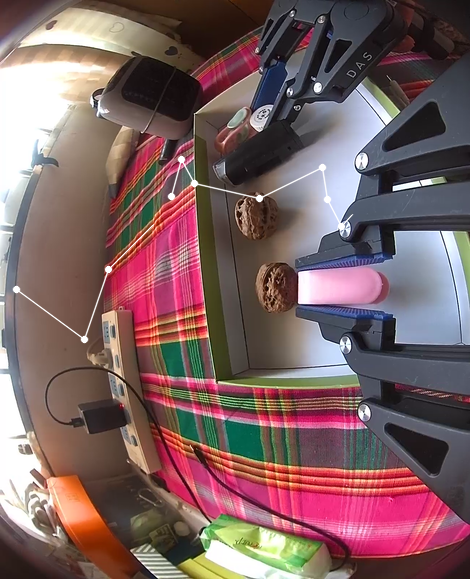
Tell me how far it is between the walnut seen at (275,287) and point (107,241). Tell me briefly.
They're about 0.394 meters apart.

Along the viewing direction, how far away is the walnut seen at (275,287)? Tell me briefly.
I'd say 0.121 meters.

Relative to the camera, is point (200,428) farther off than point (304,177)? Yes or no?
Yes

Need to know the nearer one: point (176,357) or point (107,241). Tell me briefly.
Point (176,357) is closer to the camera.

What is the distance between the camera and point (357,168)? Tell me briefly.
The camera is 0.065 meters from point (357,168).

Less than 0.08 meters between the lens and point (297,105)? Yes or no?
No

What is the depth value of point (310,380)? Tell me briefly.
Roughly 0.103 meters from the viewpoint.

